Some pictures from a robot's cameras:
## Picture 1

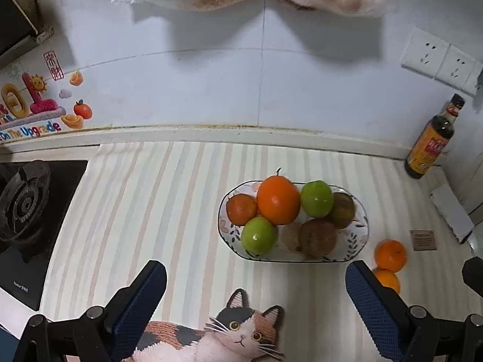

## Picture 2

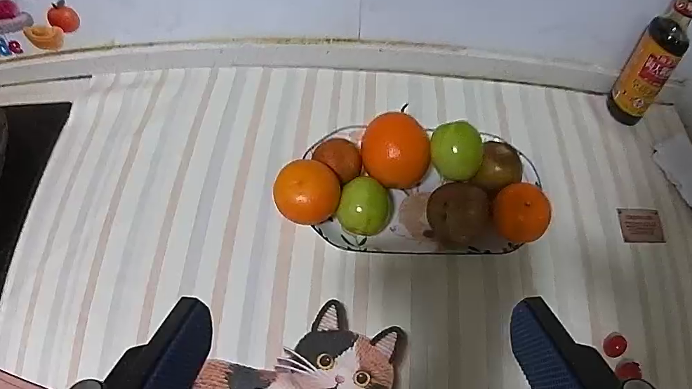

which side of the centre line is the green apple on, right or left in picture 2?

Right.

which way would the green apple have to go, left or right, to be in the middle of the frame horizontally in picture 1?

Left.

